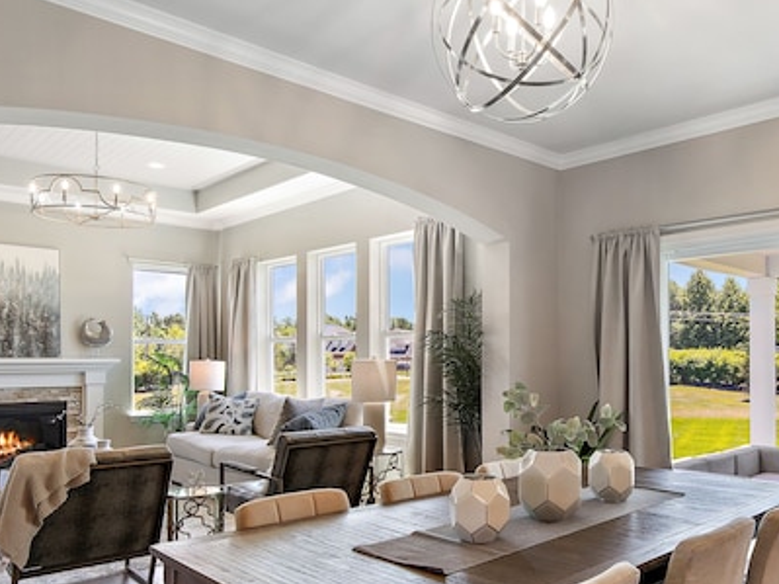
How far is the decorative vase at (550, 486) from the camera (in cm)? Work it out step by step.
Edge pixels: (549, 450), (549, 522)
Real size ~ 23.9 cm
Size in the image = 522 - 450 = 72 px
Focal length ~ 670 px
Distance from the camera = focal length * real size / size in the image = 670 * 23.9 / 72 = 222.4 cm
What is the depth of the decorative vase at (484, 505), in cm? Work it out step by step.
Edge pixels: (480, 474), (480, 543)
Real size ~ 20.4 cm
Size in the image = 543 - 474 = 69 px
Distance from the camera = focal length * real size / size in the image = 670 * 20.4 / 69 = 198.1 cm
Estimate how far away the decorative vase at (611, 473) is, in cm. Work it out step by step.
Edge pixels: (611, 449), (611, 503)
Real size ~ 20.7 cm
Size in the image = 503 - 449 = 54 px
Distance from the camera = focal length * real size / size in the image = 670 * 20.7 / 54 = 256.8 cm
